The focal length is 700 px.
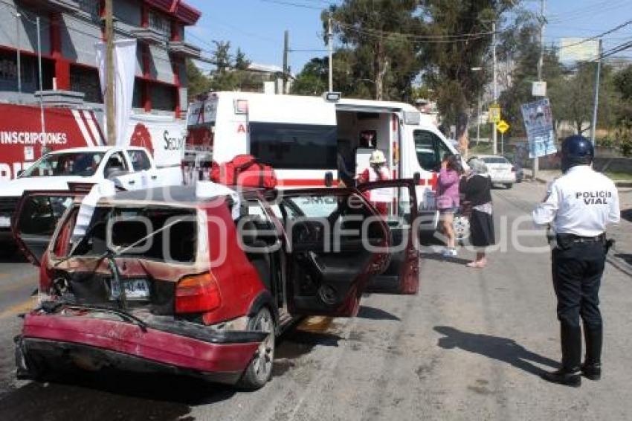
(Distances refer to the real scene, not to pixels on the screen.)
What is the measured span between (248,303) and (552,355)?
112 inches

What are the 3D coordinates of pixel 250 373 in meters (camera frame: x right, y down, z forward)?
(-0.47, 1.18, 5.01)

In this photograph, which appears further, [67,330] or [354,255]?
[354,255]

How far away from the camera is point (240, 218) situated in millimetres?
5461

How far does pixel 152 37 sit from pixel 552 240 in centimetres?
3062

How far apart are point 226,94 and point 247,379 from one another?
22.9ft

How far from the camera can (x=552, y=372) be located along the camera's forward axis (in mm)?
5570

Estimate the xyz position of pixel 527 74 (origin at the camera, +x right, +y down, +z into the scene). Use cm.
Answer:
(2040, -1308, 6706)

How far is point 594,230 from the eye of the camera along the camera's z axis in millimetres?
5234

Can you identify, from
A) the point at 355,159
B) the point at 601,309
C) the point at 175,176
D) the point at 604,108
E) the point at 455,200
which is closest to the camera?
the point at 601,309

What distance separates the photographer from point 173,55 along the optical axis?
38250 millimetres

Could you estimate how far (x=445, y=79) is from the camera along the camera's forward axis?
4828cm

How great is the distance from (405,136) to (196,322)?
8.80m

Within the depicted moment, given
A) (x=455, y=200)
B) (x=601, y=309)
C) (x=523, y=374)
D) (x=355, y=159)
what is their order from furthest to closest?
(x=355, y=159) → (x=455, y=200) → (x=601, y=309) → (x=523, y=374)

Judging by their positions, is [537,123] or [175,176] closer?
[175,176]

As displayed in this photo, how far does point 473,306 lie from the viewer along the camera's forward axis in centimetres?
816

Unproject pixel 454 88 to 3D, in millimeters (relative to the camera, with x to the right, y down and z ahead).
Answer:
(9359, -8255, 46938)

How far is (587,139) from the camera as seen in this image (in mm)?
5738

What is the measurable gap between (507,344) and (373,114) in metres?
7.82

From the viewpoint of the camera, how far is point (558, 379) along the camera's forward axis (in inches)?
212

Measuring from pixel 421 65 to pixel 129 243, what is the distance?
46075 millimetres

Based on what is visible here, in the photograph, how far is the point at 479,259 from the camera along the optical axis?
1094 centimetres

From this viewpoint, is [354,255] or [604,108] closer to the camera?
[354,255]
